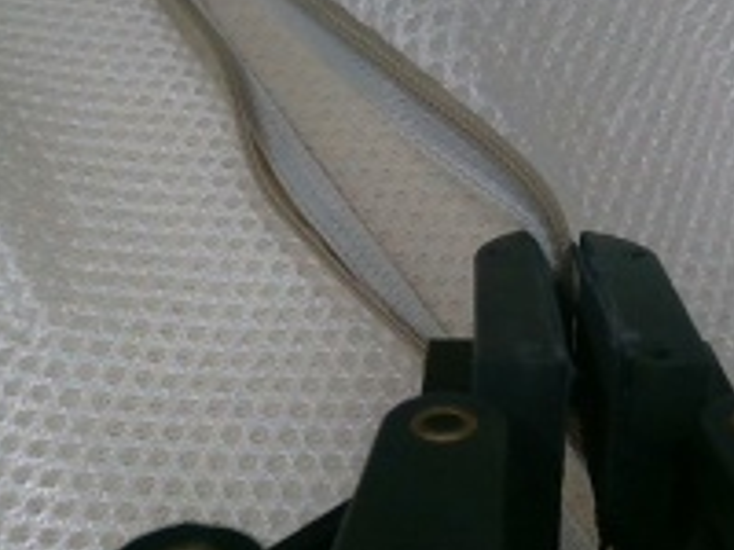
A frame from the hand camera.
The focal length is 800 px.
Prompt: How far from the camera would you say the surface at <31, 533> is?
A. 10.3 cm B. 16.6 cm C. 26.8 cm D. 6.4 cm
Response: A. 10.3 cm

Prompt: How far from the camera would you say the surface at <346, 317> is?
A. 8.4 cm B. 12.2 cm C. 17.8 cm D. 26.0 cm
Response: B. 12.2 cm

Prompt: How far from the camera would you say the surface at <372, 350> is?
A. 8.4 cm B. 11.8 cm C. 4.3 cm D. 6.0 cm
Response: B. 11.8 cm

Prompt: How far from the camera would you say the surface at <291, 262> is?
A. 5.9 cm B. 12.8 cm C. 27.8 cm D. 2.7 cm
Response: B. 12.8 cm

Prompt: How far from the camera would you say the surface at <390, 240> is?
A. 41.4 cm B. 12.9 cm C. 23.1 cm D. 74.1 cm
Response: B. 12.9 cm

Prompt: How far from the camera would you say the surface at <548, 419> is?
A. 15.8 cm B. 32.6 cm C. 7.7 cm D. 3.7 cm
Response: C. 7.7 cm

